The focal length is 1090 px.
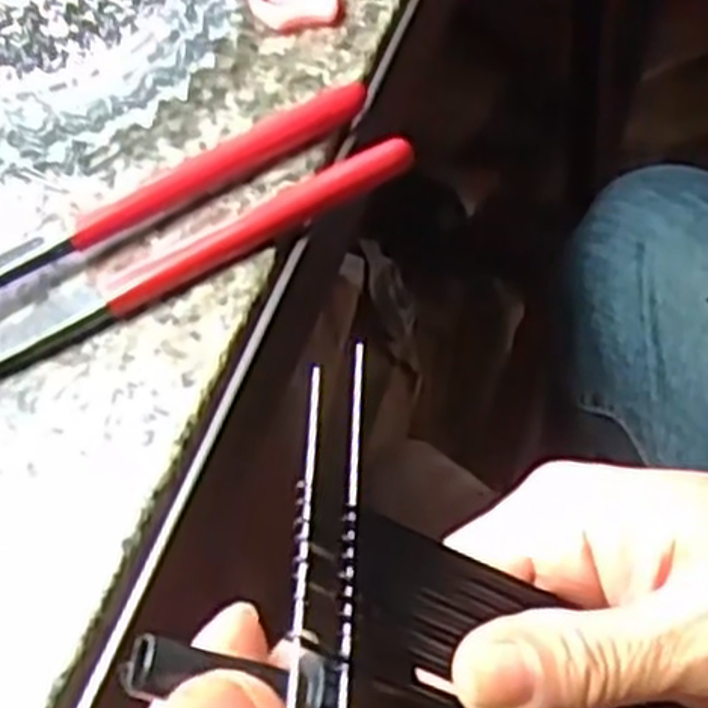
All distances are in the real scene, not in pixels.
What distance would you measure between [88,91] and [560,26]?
80.3 cm

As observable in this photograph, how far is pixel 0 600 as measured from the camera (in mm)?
306

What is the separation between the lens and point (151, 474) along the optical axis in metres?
0.319

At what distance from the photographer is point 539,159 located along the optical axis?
1248 millimetres

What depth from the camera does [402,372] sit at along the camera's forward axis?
107.2cm

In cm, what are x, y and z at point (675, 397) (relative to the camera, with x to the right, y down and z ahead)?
(15.0, 2.0, 49.9)

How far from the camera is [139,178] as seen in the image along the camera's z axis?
379mm

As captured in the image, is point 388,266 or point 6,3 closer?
point 6,3

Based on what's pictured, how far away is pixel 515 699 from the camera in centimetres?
20.2

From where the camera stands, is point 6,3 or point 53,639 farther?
point 6,3

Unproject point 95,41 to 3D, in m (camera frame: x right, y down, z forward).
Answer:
(-0.092, -0.113, 0.402)

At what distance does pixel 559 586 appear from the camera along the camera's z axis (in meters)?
0.230

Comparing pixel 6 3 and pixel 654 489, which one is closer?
pixel 654 489

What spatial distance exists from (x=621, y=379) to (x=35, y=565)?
0.317 meters

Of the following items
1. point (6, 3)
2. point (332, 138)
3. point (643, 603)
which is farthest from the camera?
point (6, 3)

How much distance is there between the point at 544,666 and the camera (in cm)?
20.6

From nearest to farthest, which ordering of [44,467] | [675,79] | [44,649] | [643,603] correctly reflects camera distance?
[643,603] → [44,649] → [44,467] → [675,79]

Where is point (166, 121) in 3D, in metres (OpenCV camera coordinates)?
(-0.065, -0.082, 0.391)

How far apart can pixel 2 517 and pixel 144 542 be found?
42 mm

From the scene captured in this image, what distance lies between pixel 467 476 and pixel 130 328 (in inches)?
25.11

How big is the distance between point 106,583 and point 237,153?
0.146 m

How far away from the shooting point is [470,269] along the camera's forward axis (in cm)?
117.8

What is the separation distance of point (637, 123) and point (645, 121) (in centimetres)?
1.2
